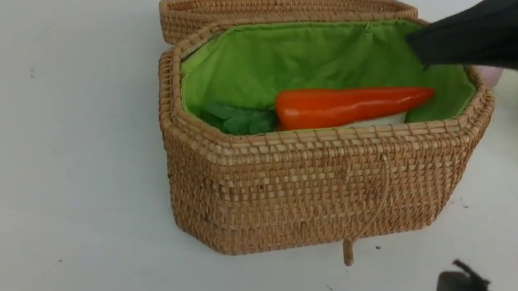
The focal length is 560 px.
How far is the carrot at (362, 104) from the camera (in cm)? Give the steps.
Actual size: about 14.4 cm
Endpoints: (275, 111), (427, 100)
Apparent size = sqrt((427 - 275)^2 + (111 - 100)^2) = 152 px
Distance = focal length * actual size / apparent size = 560 * 14.4 / 152 = 53.1 cm
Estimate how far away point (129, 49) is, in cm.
66.7
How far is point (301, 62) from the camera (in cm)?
53.7
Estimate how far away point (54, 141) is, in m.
0.554
